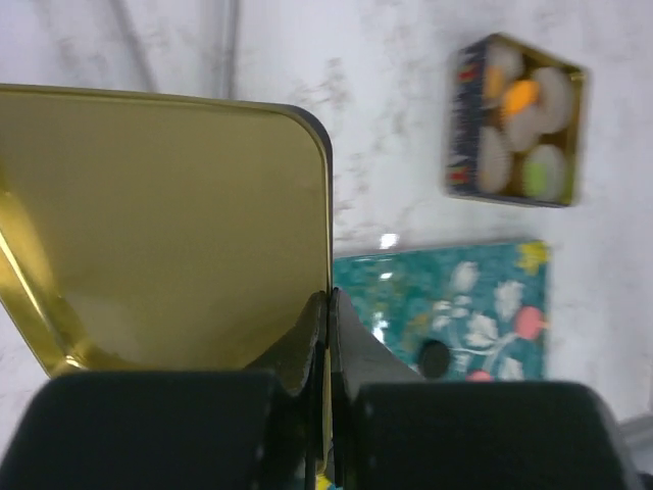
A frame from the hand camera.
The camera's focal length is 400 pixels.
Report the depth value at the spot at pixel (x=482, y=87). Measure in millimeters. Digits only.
417

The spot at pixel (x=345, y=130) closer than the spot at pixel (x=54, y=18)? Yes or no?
No

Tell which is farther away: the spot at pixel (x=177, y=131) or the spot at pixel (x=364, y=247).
spot at pixel (x=364, y=247)

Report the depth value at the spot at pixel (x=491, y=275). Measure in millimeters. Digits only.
503

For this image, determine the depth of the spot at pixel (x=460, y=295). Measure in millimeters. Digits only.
482

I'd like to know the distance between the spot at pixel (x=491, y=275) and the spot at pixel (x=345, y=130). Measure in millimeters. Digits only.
262

